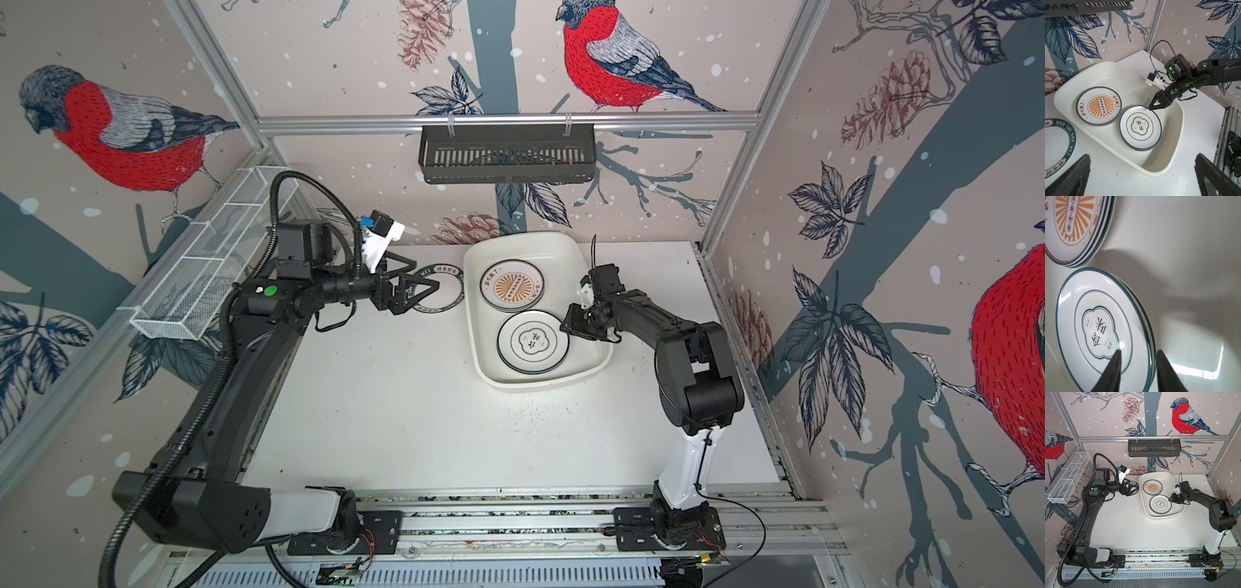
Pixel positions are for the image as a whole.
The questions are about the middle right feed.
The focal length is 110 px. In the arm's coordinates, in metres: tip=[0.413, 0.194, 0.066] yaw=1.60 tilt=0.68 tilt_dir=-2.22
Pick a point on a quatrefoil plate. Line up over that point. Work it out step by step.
Quatrefoil plate: pixel (1101, 328)
Going straight down, the gripper lands at: (1146, 345)
Error right in the image ≈ -0.079 m
Error up in the image ≈ -0.003 m
Image right, in the arm's axes = (cos(yaw), sin(yaw)) = (cos(1.60), sin(1.60)) = (-0.029, 1.000)
Image up, in the arm's axes = (-sin(yaw), cos(yaw)) = (-1.000, -0.029)
Move = error right × image right + error up × image up = -0.079 × (-0.029, 1.000) + (-0.003) × (-1.000, -0.029) = (0.005, -0.079) m
Goal = tip + move = (0.413, 0.194) + (0.005, -0.079) = (0.418, 0.115) m
Length of the move = √(0.005² + (-0.079)²) = 0.079 m
Lined up before the move (within 0.02 m)? 0.079 ≥ 0.02, so no
